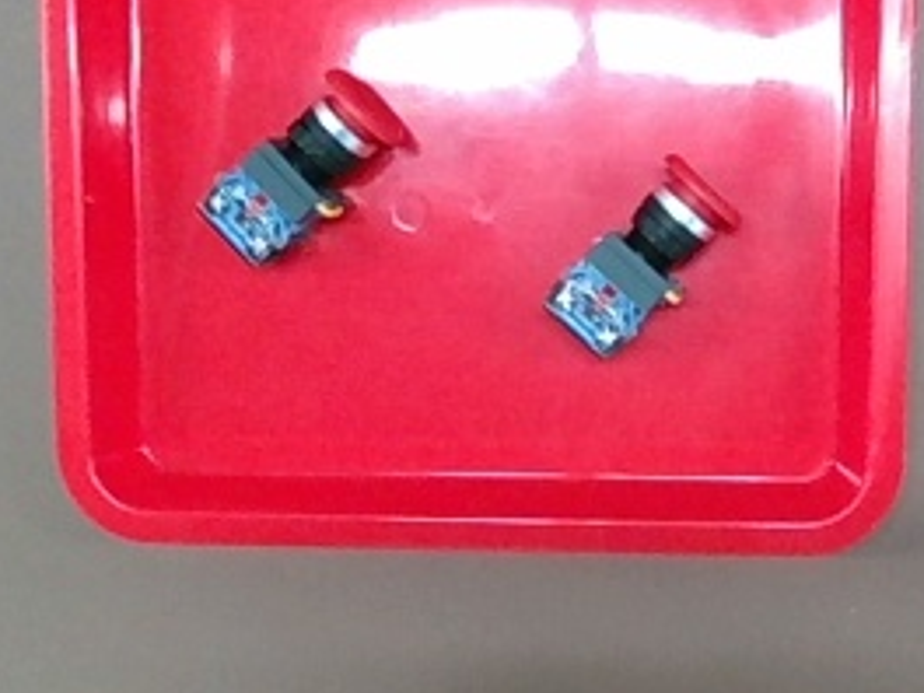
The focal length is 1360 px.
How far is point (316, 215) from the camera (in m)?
0.525
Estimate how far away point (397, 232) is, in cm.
54.4
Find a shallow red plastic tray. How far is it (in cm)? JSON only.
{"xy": [568, 22], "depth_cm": 53.3}
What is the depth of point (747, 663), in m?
0.559
